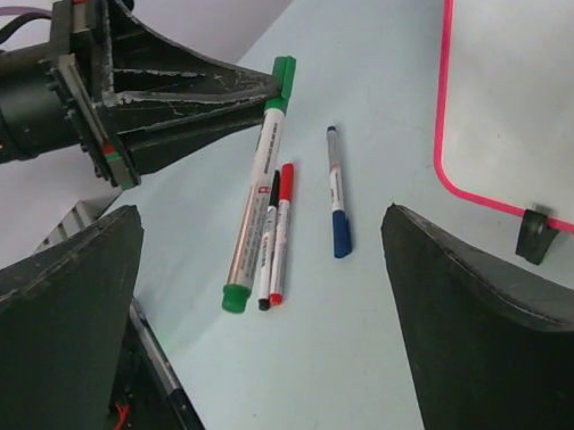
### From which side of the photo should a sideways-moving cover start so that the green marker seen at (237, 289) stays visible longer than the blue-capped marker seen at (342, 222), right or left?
Right

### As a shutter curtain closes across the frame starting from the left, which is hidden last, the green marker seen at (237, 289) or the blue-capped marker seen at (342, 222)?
The blue-capped marker

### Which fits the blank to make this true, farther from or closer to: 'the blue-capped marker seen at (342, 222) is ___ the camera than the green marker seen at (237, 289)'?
Farther from

